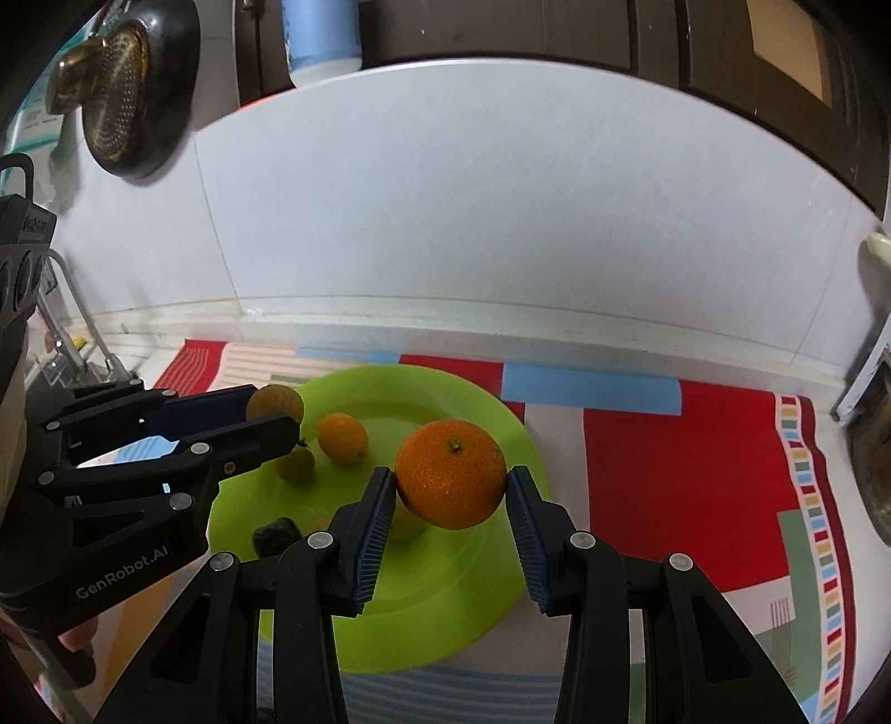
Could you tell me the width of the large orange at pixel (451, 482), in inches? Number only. 1.5
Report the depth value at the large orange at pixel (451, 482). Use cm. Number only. 10.8
